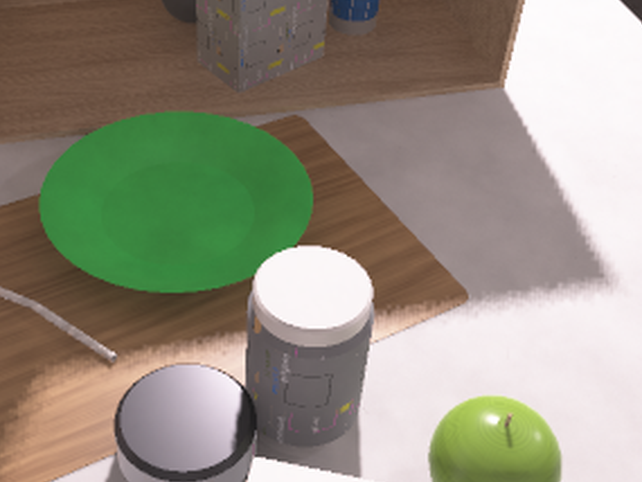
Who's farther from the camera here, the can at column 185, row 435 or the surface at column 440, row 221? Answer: The surface at column 440, row 221
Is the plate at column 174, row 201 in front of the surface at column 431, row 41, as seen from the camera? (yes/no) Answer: Yes
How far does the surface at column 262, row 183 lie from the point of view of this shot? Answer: 78 centimetres
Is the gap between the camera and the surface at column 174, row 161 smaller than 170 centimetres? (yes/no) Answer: Yes
